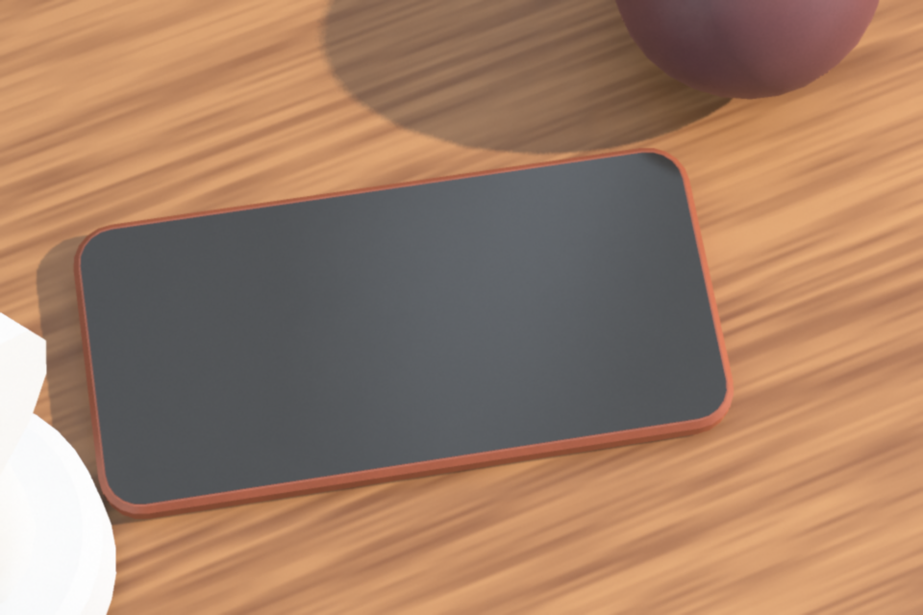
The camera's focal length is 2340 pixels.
[INFO] camera depth of the phone seen at (398, 332) (centimeters): 58.8
[INFO] estimated depth of the point at (183, 492) (centimeters): 57.3
[INFO] lens-to-point at (325, 254) distance (centimeters): 59.5
[INFO] the point at (321, 470) z-depth (centimeters): 57.6
[INFO] the point at (73, 608) distance from viewpoint (centimeters): 53.8
[INFO] the phone seen at (398, 332)–the point at (287, 421) distance (centimeters): 3.6
